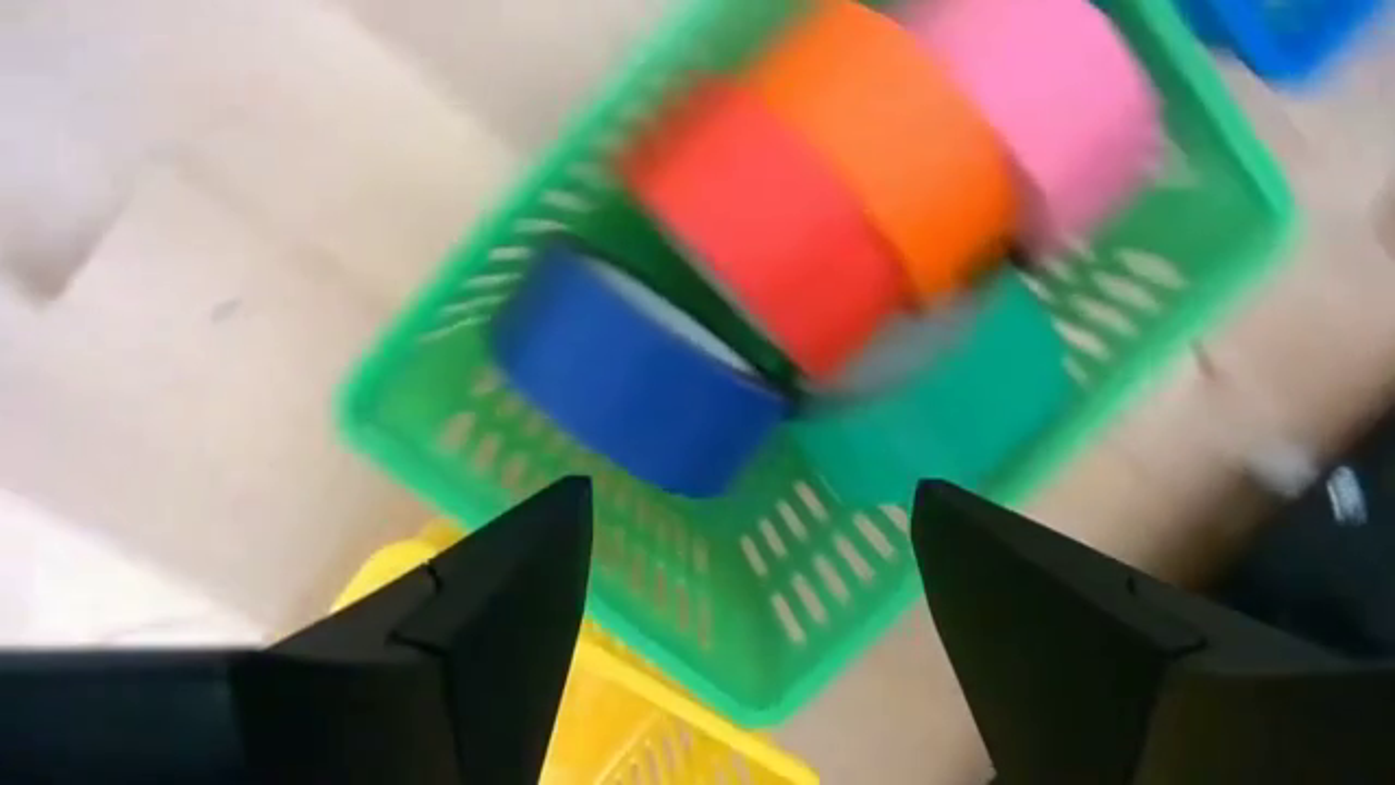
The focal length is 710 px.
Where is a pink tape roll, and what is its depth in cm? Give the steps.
Position in the image: (1034, 53)
Edges: (992, 124), (1127, 48)
Size in the image = sqrt((1127 - 992)^2 + (124 - 48)^2) = 155 px
True size: about 2.9 cm
Distance from the camera = focal length * true size / size in the image = 710 * 2.9 / 155 = 13.3 cm
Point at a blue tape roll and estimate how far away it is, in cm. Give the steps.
Position in the image: (633, 378)
Edges: (516, 292), (744, 461)
Size in the image = sqrt((744 - 516)^2 + (461 - 292)^2) = 284 px
True size: about 5.9 cm
Distance from the camera = focal length * true size / size in the image = 710 * 5.9 / 284 = 14.8 cm
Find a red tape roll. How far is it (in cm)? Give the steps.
Position in the image: (757, 210)
Edges: (667, 116), (876, 332)
Size in the image = sqrt((876 - 667)^2 + (332 - 116)^2) = 301 px
True size: about 5.9 cm
Distance from the camera = focal length * true size / size in the image = 710 * 5.9 / 301 = 13.9 cm
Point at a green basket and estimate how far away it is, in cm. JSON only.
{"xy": [753, 581], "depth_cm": 17.7}
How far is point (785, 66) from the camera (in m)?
0.129
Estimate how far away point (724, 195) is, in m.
0.128
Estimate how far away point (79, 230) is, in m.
0.167
